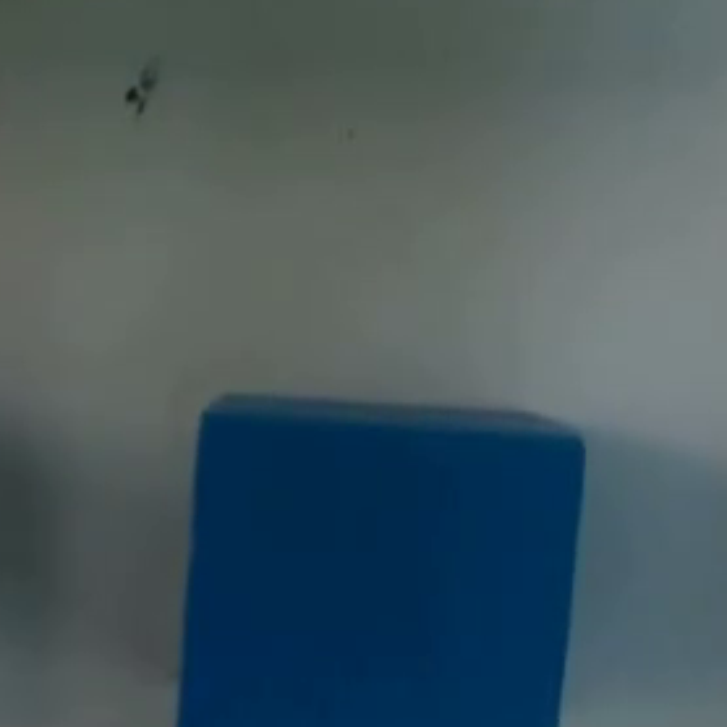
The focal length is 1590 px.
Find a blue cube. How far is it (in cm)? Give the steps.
Pixel: (380, 550)
Endpoints: (190, 583), (568, 612)
Size in the image = sqrt((568 - 190)**2 + (612 - 583)**2) = 379 px
True size ~ 4.9 cm
Distance = focal length * true size / size in the image = 1590 * 4.9 / 379 = 20.6 cm
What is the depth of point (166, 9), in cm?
25.9
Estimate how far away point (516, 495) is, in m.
0.21
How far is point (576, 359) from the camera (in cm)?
25.6
